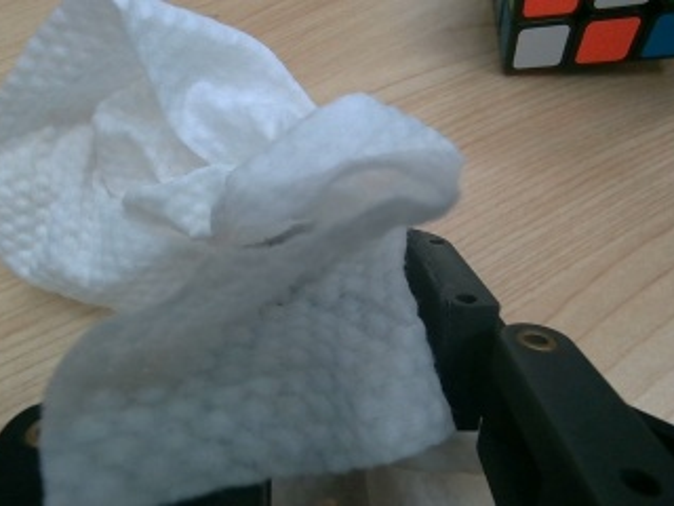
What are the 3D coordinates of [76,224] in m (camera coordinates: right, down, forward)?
(-0.054, -0.006, 0.091)

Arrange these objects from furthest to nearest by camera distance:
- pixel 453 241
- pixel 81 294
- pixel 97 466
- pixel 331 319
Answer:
pixel 453 241, pixel 81 294, pixel 331 319, pixel 97 466

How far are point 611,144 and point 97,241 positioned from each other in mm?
147

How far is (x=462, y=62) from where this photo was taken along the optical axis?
16.1 centimetres

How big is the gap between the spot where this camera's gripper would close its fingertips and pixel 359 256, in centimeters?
3.4

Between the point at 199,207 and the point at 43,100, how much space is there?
0.04m

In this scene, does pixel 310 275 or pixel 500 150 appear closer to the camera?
pixel 310 275

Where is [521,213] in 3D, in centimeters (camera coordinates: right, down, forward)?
(5.2, -1.1, 13.2)

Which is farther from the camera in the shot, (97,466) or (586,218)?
(586,218)

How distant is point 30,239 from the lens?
92mm

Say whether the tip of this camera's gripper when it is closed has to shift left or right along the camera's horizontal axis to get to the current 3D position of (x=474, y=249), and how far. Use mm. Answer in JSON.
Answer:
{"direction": "right", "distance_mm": 33}

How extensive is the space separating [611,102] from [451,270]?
0.11 m

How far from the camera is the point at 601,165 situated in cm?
14.0

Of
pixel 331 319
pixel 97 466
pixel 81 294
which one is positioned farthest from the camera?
pixel 81 294

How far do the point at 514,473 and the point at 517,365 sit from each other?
0.01m

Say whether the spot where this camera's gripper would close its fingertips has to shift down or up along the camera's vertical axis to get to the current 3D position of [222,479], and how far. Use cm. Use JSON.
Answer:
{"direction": "down", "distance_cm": 2.0}

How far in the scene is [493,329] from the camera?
0.07 meters

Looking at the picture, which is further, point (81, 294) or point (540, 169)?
point (540, 169)

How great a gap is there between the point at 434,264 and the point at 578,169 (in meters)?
0.08

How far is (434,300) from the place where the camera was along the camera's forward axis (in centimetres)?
7.8

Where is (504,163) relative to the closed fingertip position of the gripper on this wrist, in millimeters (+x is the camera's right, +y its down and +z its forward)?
(46, -34, 27)

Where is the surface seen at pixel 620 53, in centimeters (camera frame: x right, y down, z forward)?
(8.8, -6.2, 14.5)

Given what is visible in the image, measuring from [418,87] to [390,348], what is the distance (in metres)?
0.11

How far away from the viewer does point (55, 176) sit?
0.09m

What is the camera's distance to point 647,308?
4.67 inches

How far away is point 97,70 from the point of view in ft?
0.28

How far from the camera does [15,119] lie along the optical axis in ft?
0.28
